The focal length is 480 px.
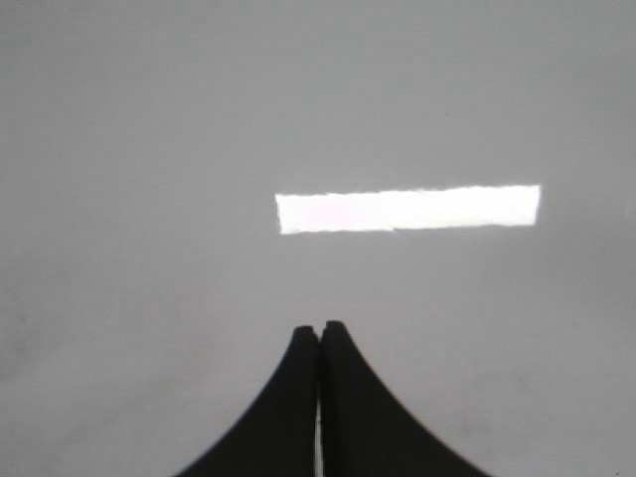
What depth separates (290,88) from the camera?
349mm

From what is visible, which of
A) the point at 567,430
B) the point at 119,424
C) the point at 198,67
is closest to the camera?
the point at 567,430

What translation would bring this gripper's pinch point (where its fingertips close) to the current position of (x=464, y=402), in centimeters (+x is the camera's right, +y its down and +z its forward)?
(7.3, 5.8, 13.5)

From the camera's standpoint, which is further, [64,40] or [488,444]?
[64,40]

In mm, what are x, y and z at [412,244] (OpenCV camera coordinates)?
(54, 10, 291)

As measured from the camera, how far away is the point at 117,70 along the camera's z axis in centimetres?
37.0

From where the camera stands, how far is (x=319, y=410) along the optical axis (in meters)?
0.106

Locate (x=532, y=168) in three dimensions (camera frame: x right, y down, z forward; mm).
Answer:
(131, -37, 305)

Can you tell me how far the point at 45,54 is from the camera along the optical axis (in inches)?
15.11

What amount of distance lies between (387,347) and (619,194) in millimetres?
167

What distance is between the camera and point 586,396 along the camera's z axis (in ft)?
0.813

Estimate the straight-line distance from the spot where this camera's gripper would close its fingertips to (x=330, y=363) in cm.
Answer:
2.5

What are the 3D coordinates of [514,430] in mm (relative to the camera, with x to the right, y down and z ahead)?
(96, 101, 244)

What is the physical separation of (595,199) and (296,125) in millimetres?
193

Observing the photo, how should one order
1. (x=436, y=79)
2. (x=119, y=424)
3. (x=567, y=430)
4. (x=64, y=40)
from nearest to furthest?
(x=567, y=430), (x=119, y=424), (x=436, y=79), (x=64, y=40)

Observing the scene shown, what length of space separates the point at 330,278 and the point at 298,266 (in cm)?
2.1

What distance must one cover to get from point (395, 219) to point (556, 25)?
7.55 inches

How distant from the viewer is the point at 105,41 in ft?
1.256

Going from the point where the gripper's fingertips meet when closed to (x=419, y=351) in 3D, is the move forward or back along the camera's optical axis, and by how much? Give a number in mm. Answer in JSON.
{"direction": "forward", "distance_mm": 147}

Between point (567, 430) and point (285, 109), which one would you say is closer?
point (567, 430)

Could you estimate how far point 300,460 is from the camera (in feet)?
0.210

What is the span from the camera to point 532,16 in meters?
0.355

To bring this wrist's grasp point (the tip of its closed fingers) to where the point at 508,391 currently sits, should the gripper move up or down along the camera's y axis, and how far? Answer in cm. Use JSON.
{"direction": "down", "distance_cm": 5.2}

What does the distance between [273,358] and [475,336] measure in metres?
0.111

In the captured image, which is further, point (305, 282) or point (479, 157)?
point (479, 157)

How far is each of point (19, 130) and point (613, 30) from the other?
429mm

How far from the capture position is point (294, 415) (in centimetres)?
7.6
